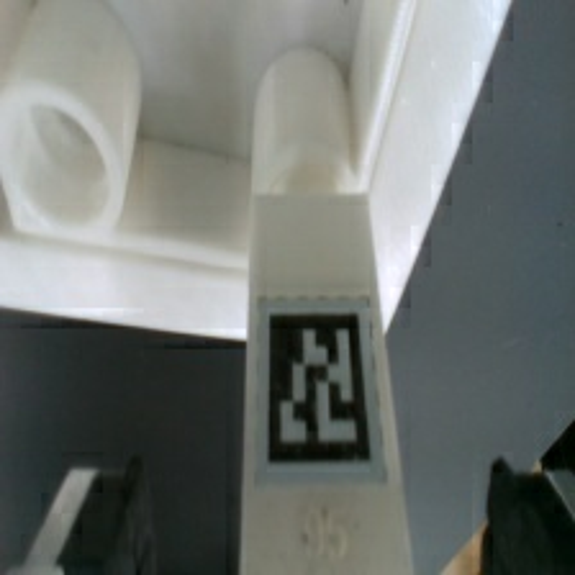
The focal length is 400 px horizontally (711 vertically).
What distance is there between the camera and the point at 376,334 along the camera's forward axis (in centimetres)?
9.0

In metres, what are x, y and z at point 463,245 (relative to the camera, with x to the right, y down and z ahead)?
(0.072, -0.009, 0.171)

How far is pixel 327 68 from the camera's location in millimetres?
123

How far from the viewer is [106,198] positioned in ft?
0.388

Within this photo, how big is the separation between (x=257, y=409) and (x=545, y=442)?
0.244m

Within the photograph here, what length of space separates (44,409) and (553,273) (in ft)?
0.844

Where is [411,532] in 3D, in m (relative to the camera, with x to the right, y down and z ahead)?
(0.095, 0.111, 0.320)

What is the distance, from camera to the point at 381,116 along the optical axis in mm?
105

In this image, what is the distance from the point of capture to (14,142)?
10.8 cm

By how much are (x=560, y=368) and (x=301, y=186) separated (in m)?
0.181

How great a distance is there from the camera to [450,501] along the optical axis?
29.5cm

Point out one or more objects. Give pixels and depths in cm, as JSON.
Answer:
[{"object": "close post", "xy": [314, 232], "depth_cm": 10.0}]

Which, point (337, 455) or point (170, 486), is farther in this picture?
point (170, 486)

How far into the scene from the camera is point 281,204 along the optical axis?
10.3 centimetres

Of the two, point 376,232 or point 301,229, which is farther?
point 376,232

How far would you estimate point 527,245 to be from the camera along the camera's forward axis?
173 mm

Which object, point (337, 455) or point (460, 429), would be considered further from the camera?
point (460, 429)

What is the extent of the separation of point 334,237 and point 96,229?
0.237 feet
